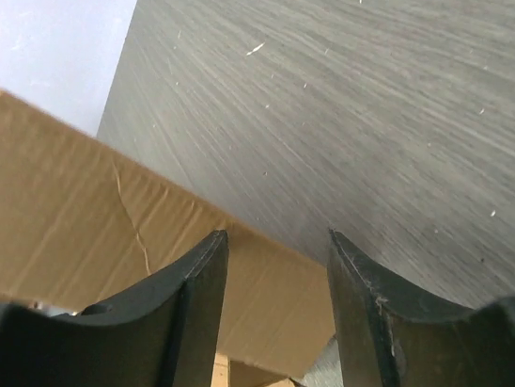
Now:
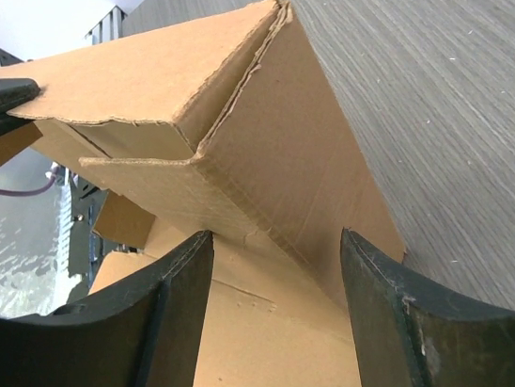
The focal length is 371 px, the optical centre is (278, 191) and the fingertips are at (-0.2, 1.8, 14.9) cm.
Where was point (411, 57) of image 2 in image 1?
[244, 117]
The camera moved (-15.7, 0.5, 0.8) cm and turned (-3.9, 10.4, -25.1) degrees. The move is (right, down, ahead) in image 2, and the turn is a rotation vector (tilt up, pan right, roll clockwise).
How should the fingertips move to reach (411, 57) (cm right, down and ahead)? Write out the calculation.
In image 1: (244, 117)
Lens distortion: small
With the camera's turn undone = (244, 117) rotated by (3.9, -10.4, 25.1) degrees = (218, 66)
Shift in x = 218 − 411 = -193 px
Pixels from centre = 218 − 278 = -60 px
Depth = (focal length × move right − pixels from centre × move ahead) / shift = (371 × (-15.7) − (-60) × 0.8) / (-193) = (-5824.7 − (-48)) / (-193) = -5776.7 / (-193) = 29.9 cm
Right of the camera = (x − centre x) × depth / focal length = (411 − 278) × 29.9 / 371 = 10.7 cm
Down from the camera = (y − centre y) × depth / focal length = (57 − 191) × 29.9 / 371 = -10.8 cm
From the fingertips = (right, down, depth) − fingertips = (10.7, -10.8, 29.9) − (-0.2, 1.8, 14.9) = (10.9, -12.6, 15.0) cm
Between the fingers? no
